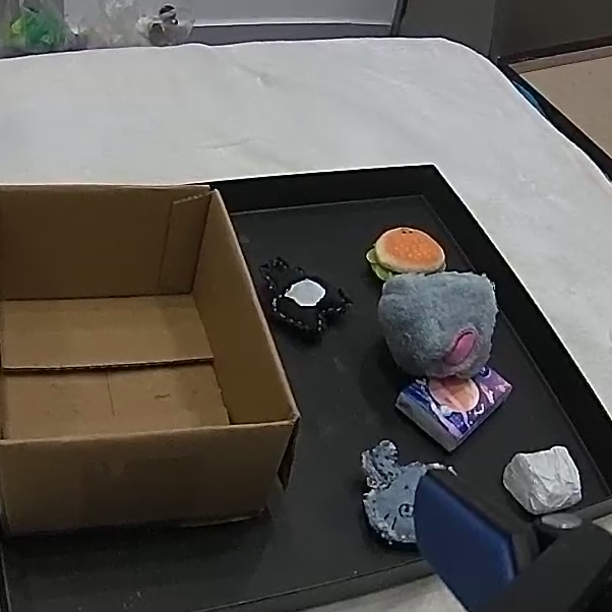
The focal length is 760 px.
How wide does the grey plush @ (428, 312) measure, in inches? Answer in a sentence.
The true width of the grey plush @ (428, 312) is 2.9 inches.

What is the true 3D distance from the grey plush @ (428, 312) to the cardboard box @ (135, 394), in inches? Answer in a sentence.
The estimated distance from the cardboard box @ (135, 394) to the grey plush @ (428, 312) is 7.3 inches.

Out of the cardboard box @ (135, 394) and the black tray @ (89, 592), which is closer in? Answer in a sentence.
The nearer to the camera, of the cardboard box @ (135, 394) and the black tray @ (89, 592), is the black tray.

